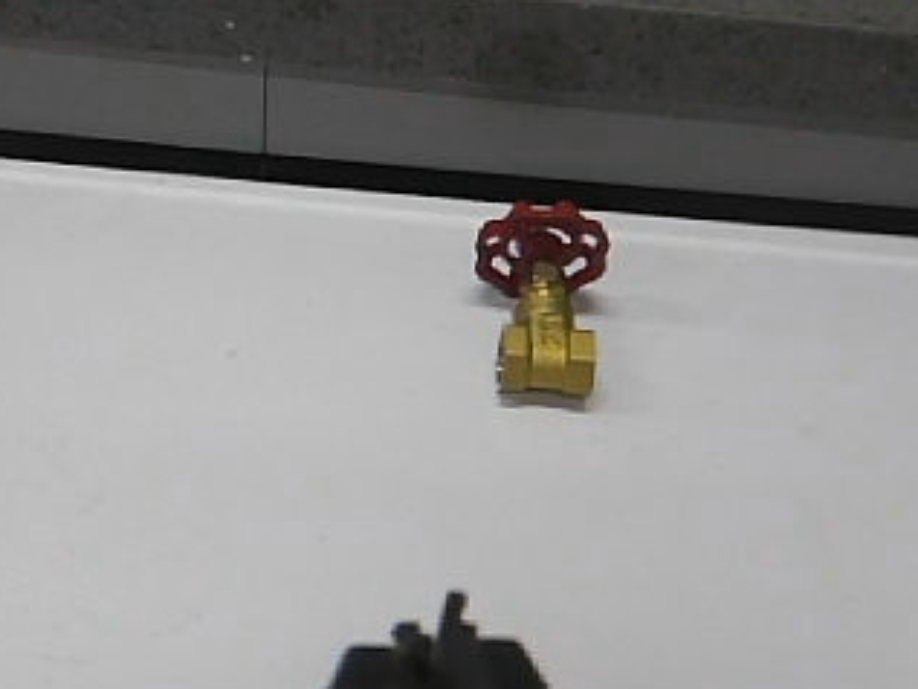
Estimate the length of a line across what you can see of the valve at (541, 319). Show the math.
Actual span ≈ 7.1 cm
Endpoints: (541, 206), (541, 389)
Span in pixels = 389 - 206 = 183 px
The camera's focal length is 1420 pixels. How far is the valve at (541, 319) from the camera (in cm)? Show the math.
Depth = focal length · actual span / span in pixels = 1420 · 7.1 / 183 = 55.1 cm
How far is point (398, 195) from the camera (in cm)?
61.4
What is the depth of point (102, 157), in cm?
60.9
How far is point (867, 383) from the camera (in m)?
0.550
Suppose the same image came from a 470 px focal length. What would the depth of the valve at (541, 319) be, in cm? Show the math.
Depth = focal length · actual span / span in pixels = 470 · 7.1 / 183 = 18.2 cm
